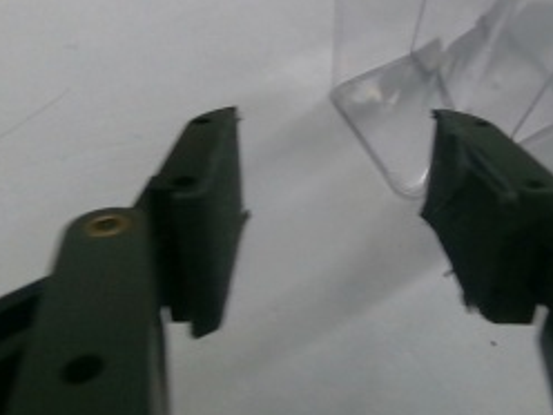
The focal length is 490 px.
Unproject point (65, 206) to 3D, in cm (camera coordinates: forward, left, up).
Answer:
(17.8, 7.5, 0.1)

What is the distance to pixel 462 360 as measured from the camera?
0.146 m

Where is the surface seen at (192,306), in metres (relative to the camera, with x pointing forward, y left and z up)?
(0.090, 0.015, -0.018)

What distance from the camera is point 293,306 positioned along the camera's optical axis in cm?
15.6

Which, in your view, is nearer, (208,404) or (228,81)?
(208,404)

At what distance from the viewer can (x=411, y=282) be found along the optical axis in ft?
0.518

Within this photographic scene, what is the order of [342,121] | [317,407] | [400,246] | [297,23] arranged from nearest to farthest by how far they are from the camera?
[317,407] < [400,246] < [342,121] < [297,23]

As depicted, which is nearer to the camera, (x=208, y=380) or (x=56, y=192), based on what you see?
(x=208, y=380)

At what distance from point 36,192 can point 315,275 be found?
106mm

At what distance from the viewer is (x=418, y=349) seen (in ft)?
0.486

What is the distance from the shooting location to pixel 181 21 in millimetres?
218

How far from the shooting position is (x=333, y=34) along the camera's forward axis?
0.210 m

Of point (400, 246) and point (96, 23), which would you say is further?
point (96, 23)

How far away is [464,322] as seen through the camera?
15.1cm

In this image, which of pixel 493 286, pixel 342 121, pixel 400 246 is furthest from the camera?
pixel 342 121

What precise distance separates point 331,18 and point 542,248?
0.534ft

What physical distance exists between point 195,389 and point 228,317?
23mm

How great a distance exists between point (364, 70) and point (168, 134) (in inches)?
3.32

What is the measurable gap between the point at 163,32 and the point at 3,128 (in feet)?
0.251

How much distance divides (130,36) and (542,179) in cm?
18.8

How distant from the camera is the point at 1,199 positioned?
0.590 feet

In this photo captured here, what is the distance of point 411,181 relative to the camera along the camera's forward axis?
0.174m

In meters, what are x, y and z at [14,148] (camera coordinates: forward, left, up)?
(0.190, 0.100, 0.023)
